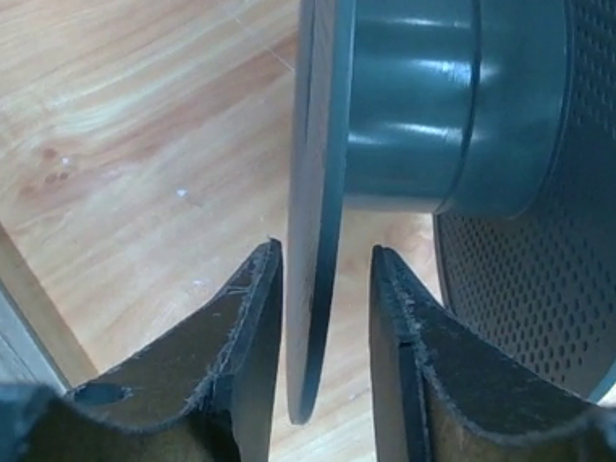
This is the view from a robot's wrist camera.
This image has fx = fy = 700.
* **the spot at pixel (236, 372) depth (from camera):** 3.3 in.
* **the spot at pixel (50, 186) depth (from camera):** 12.0 in.
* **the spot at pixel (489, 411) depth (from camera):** 2.8 in.
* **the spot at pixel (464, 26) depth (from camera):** 7.2 in.
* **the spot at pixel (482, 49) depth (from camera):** 7.1 in.
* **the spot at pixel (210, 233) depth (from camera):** 12.2 in.
